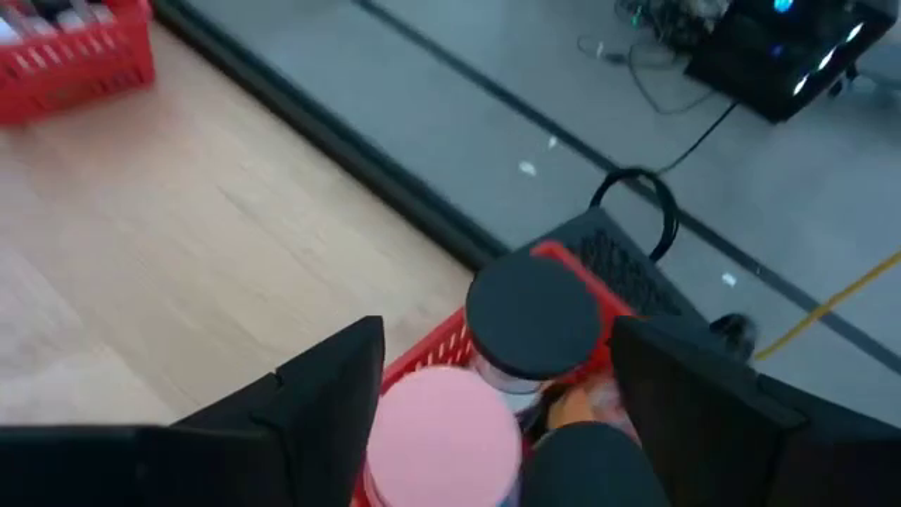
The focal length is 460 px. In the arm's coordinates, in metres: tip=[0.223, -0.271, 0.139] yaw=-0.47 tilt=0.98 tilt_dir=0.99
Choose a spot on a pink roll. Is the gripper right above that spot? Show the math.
Pink roll: at (439, 435)
Where the gripper would land: (466, 387)
Offset right in the image: about -0.008 m
Offset up in the image: about -0.014 m
Image right, in the arm's axes = (cos(yaw), sin(yaw)) = (cos(-0.47), sin(-0.47)) = (0.892, -0.453)
Image up, in the arm's axes = (-sin(yaw), cos(yaw)) = (0.453, 0.892)
Move = offset right * image right + offset up * image up = -0.008 * (0.892, -0.453) + (-0.014) * (0.453, 0.892) = (-0.013, -0.009) m
Goal = tip + move = (0.223, -0.271) + (-0.013, -0.009) = (0.210, -0.280) m
Distance to move = sqrt((-0.013)^2 + (-0.009)^2) = 0.016 m
Lined up (within 0.02 m)? 0.016 < 0.02, so yes
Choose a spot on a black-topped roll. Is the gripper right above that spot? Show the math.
Black-topped roll: at (535, 318)
Where the gripper would land: (466, 387)
Offset right in the image: about 0.024 m
Offset up in the image: about 0.024 m
Image right, in the arm's axes = (cos(yaw), sin(yaw)) = (cos(-0.47), sin(-0.47)) = (0.892, -0.453)
Image up, in the arm's axes = (-sin(yaw), cos(yaw)) = (0.453, 0.892)
Move = offset right * image right + offset up * image up = 0.024 * (0.892, -0.453) + 0.024 * (0.453, 0.892) = (0.032, 0.011) m
Goal = tip + move = (0.223, -0.271) + (0.032, 0.011) = (0.255, -0.260) m
Distance to move = sqrt(0.032^2 + 0.011^2) = 0.034 m
Lined up (within 0.02 m)? 0.034 >= 0.02, so no
